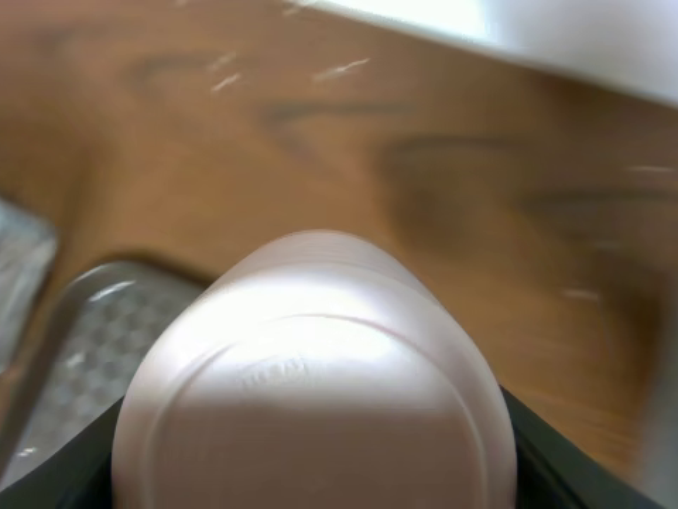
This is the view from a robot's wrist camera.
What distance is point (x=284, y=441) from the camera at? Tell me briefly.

Close to 7.2 centimeters.

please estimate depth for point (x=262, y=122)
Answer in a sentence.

It's roughly 33.5 centimeters from the lens.

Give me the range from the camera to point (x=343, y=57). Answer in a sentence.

I'd estimate 34.3 centimeters.

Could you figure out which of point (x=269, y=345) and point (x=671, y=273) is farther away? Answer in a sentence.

I'd go with point (x=671, y=273).

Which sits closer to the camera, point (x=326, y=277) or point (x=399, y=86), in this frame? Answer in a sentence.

Point (x=326, y=277) is nearer.

